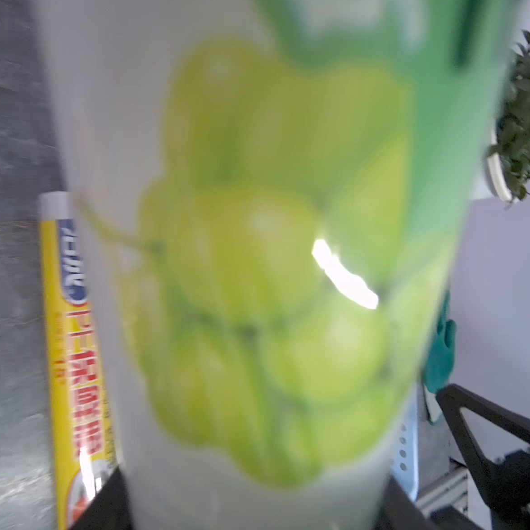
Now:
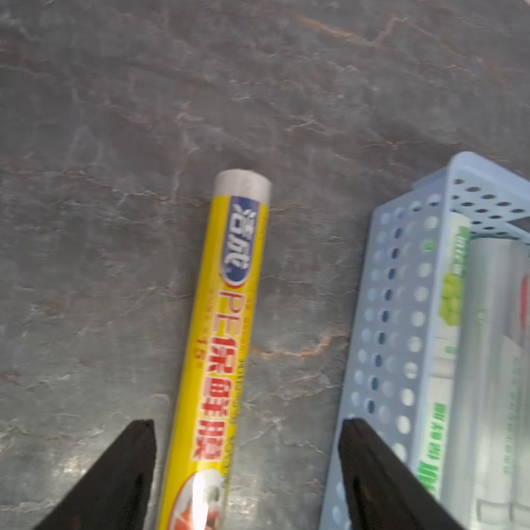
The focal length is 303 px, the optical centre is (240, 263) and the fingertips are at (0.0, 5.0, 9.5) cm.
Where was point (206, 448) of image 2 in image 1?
[86, 446]
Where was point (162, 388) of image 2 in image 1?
[33, 409]
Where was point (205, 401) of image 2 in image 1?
[75, 410]
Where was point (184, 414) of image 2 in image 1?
[59, 426]
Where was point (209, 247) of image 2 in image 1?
[47, 274]
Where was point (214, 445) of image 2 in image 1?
[93, 441]
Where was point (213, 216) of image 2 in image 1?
[44, 242]
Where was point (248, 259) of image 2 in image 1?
[89, 275]
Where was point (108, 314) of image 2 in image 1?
out of view
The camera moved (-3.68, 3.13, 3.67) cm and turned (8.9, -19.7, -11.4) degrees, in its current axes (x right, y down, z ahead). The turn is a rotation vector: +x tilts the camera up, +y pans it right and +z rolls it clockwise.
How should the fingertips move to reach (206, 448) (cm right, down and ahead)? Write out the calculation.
Same point in image 1: (86, 446)
Lens distortion: small
With the camera's turn undone = (86, 446) rotated by (-8.9, 19.7, 11.4) degrees = (157, 463)
Parallax in x = 157 - 206 = -49 px
Pixels from centre = 157 - 240 = -83 px
Depth = (focal length · move right - pixels from centre · move ahead) / parallax = (303 · (-3.68) - (-83) · 3.67) / (-49) = (-1115.04 - (-304.61)) / (-49) = -810.43 / (-49) = 16.5 cm
Right of the camera ≈ -1.8 cm
Down from the camera ≈ 9.4 cm
Offset = (right, down, depth) - fingertips = (-1.8, 9.4, 16.5) - (0.0, 5.0, 9.5) = (-1.8, 4.4, 7.0) cm
Is that point where the fingertips would close? no
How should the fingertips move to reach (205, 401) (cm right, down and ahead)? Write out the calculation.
Same point in image 1: (75, 410)
Lens distortion: small
With the camera's turn undone = (75, 410) rotated by (-8.9, 19.7, 11.4) degrees = (157, 424)
Parallax in x = 157 - 205 = -48 px
Pixels from centre = 157 - 240 = -83 px
Depth = (focal length · move right - pixels from centre · move ahead) / parallax = (303 · (-3.68) - (-83) · 3.67) / (-48) = (-1115.04 - (-304.61)) / (-48) = -810.43 / (-48) = 16.9 cm
Right of the camera ≈ -2.0 cm
Down from the camera ≈ 7.2 cm
Offset = (right, down, depth) - fingertips = (-2.0, 7.2, 16.9) - (0.0, 5.0, 9.5) = (-2.0, 2.2, 7.4) cm
Is that point where the fingertips would close? no
